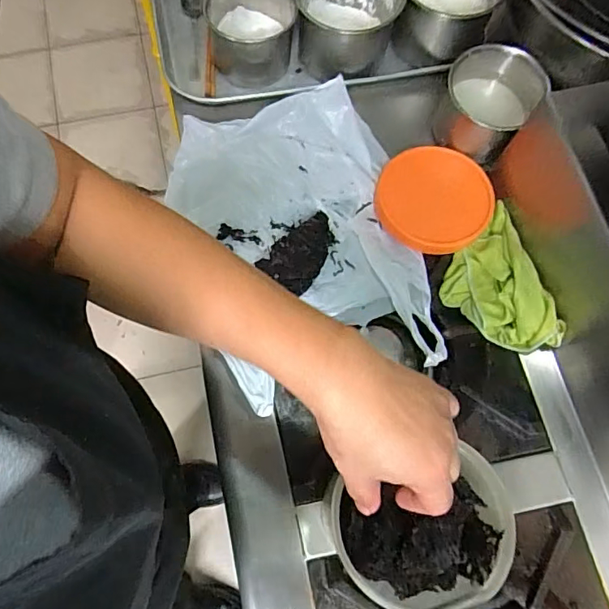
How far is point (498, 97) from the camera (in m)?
0.58
